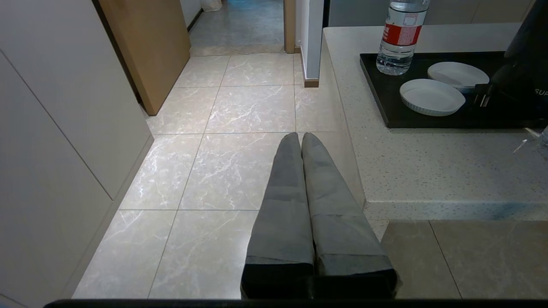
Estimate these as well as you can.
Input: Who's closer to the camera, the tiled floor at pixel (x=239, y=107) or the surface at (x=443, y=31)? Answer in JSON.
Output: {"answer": "surface at (x=443, y=31)"}
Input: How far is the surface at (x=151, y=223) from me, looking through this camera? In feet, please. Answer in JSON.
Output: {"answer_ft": 4.4}
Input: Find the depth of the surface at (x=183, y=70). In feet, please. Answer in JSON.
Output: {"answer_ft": 8.7}
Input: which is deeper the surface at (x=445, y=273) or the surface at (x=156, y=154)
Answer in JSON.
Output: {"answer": "surface at (x=156, y=154)"}
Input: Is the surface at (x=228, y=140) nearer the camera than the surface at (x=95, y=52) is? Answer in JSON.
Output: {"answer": false}
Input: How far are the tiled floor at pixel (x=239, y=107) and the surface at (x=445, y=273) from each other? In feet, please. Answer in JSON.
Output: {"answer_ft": 5.4}
